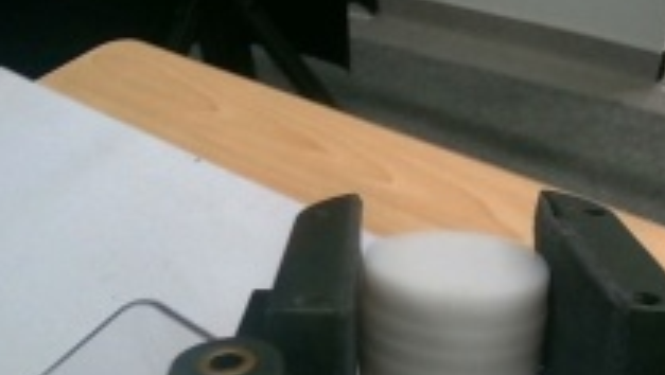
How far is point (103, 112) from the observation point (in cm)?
48.9

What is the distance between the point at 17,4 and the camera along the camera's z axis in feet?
3.36

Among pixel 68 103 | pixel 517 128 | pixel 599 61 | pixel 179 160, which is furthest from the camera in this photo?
pixel 599 61

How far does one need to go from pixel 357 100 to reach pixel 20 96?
1.23m

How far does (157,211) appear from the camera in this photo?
375 mm

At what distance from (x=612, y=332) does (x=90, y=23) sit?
1.19m

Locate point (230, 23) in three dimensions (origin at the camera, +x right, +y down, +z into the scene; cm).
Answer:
(-20.3, -33.3, 144.3)

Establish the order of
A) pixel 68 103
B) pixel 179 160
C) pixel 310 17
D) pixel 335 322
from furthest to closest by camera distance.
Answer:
pixel 310 17 → pixel 68 103 → pixel 179 160 → pixel 335 322

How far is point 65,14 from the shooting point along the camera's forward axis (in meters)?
1.10

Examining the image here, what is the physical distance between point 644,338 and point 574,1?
171.5 cm

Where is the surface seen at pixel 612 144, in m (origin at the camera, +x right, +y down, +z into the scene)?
(0.605, -0.093, 1.451)

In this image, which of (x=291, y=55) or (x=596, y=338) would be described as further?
(x=291, y=55)

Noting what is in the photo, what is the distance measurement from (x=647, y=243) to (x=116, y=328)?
0.26 meters

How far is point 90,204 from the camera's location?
1.253 ft

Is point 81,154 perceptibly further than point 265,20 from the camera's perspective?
No

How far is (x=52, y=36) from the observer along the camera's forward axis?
3.595 ft

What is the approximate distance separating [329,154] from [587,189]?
3.473 ft

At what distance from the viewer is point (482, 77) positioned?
1.69 metres

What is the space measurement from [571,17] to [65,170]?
4.933ft

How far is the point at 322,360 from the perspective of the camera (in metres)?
0.08

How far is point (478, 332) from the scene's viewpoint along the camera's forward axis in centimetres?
8.7

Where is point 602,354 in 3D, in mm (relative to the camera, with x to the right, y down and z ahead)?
(31, 19, 75)
